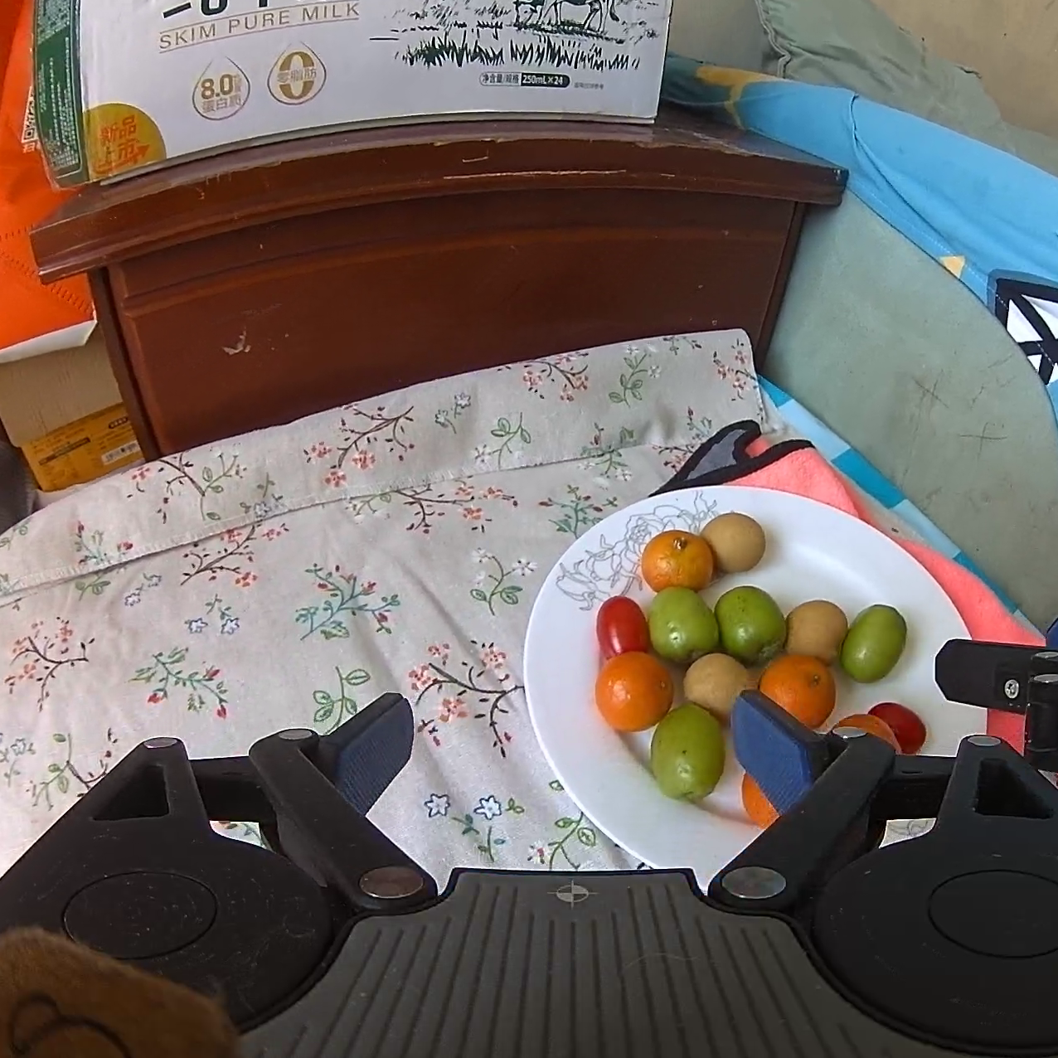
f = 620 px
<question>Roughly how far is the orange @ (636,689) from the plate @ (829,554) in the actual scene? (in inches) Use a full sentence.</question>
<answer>The direct distance between the orange @ (636,689) and the plate @ (829,554) works out to 5.3 inches.</answer>
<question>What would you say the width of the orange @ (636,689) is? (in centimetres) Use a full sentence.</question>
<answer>To grasp the orange @ (636,689), the gripper must open about 2.9 centimetres.</answer>
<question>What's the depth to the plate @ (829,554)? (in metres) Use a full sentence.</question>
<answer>The plate @ (829,554) sits 0.290 metres from the camera.</answer>
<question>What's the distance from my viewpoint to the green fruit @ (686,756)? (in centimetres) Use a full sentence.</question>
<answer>The depth of the green fruit @ (686,756) is 20.0 centimetres.</answer>
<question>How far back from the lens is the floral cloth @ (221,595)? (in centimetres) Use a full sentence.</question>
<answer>From the lens, the floral cloth @ (221,595) is about 26.1 centimetres away.</answer>
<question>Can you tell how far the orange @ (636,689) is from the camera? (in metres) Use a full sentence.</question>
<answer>In this image, the depth of the orange @ (636,689) is roughly 0.218 metres.</answer>
